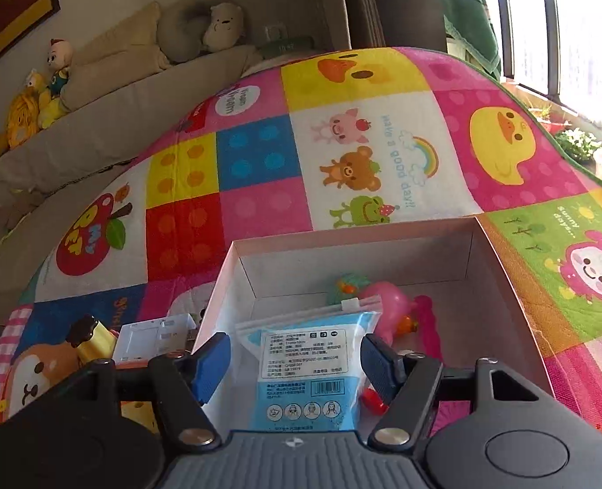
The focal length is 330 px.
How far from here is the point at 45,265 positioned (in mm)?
374

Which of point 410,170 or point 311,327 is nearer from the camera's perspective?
point 311,327

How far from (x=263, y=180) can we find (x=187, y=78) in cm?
79.4

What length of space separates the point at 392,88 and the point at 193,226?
0.314 m

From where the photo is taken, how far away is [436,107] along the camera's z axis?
15.24 inches

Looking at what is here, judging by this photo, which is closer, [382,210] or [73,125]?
[382,210]

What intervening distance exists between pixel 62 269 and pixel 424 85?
55.1cm

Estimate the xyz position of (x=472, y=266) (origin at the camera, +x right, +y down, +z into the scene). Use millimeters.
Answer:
(136, 16, 238)

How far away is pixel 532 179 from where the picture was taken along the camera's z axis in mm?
360

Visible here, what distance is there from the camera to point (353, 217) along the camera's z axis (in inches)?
14.38

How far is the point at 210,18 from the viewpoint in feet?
3.058

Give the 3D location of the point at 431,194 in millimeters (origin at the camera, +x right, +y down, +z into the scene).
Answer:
(153, -59, 366)

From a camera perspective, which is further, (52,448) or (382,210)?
(382,210)

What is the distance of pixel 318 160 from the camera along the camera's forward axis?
38.3 cm

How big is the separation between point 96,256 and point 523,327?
17.29 inches

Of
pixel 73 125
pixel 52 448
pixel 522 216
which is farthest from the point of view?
pixel 73 125

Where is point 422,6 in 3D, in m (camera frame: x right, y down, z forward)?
(0.355, -0.696, 0.731)

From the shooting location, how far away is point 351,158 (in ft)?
1.248

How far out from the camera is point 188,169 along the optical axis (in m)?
0.394

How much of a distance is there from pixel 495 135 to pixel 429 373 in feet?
1.372

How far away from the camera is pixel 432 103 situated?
389 millimetres

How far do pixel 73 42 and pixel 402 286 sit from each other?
1523mm

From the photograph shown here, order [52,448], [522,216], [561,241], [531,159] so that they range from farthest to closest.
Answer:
[531,159]
[522,216]
[561,241]
[52,448]
